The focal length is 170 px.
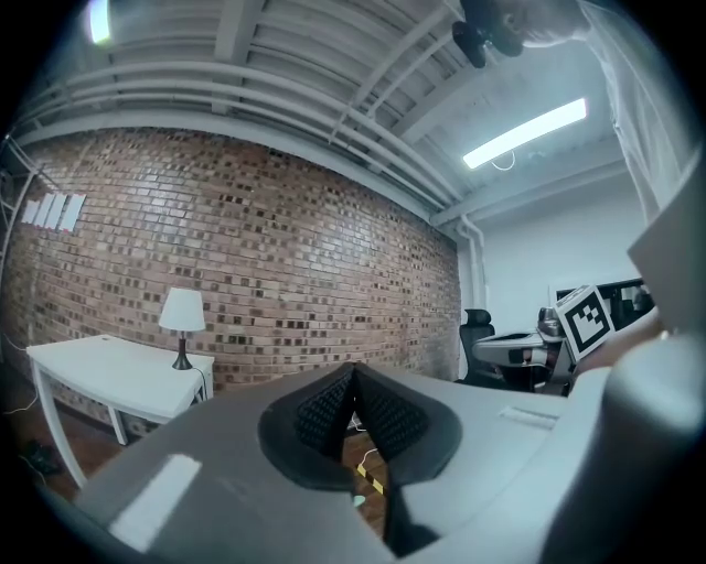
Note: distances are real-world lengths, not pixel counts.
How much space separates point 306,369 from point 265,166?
1.563 meters

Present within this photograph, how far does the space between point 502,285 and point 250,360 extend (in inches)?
115.06

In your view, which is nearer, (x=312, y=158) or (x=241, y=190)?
(x=241, y=190)

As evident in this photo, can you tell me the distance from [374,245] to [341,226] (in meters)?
0.371

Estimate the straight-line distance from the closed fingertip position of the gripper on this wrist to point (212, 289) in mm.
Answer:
1103

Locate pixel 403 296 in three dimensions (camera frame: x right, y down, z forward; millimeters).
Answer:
(521, 164, 1663)

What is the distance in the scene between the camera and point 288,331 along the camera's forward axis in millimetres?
1036

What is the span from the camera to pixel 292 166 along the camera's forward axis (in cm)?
119.5

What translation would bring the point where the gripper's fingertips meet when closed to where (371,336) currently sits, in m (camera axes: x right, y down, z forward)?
(0.153, 0.427, 1.277)

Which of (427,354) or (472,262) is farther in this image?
(472,262)

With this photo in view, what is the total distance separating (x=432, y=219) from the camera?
2195mm

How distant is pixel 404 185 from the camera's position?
1941mm

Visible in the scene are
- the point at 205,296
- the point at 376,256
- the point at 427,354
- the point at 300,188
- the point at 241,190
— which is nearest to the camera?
the point at 205,296

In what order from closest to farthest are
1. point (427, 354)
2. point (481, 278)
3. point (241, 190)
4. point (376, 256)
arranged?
point (241, 190) → point (376, 256) → point (427, 354) → point (481, 278)

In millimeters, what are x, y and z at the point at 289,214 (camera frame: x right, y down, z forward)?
(-466, -496, 1138)

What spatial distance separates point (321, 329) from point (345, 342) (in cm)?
23.0

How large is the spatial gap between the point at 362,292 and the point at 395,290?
15.97 inches

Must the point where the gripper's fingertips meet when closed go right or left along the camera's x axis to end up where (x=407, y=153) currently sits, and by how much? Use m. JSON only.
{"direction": "right", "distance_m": 0.510}

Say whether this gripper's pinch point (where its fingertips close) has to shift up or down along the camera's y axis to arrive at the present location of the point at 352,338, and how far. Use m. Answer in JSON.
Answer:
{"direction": "down", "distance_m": 0.409}

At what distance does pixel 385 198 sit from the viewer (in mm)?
1753

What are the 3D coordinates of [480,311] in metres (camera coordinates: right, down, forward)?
(1.320, 0.313, 1.456)

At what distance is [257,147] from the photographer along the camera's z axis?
3.407 feet

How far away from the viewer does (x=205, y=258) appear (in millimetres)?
812

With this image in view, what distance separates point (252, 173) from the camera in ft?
3.308

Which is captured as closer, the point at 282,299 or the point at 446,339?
the point at 282,299

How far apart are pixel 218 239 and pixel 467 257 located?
3.214 m

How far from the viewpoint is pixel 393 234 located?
1.718 meters
